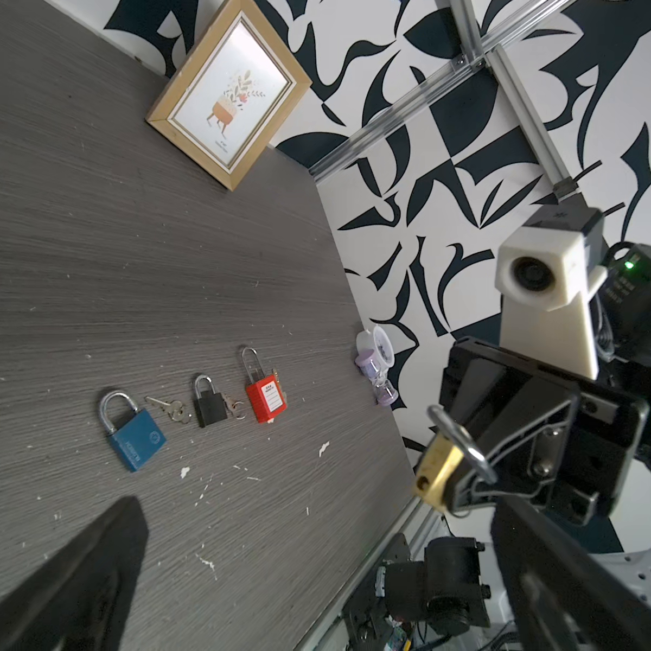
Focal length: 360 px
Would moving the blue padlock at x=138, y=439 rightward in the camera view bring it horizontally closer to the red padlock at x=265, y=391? yes
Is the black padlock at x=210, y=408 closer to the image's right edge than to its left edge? no
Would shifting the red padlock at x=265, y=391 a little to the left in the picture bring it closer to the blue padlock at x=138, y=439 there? yes
